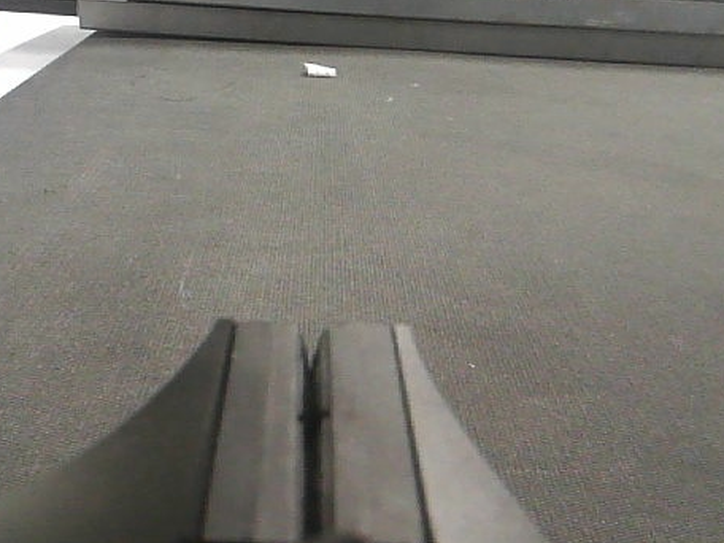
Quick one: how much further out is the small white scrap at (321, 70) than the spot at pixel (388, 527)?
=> Around 29.8 inches deeper.
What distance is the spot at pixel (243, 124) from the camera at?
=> 26.4 inches from the camera.
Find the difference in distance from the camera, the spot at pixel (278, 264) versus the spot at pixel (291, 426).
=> That's about 14.0 inches.
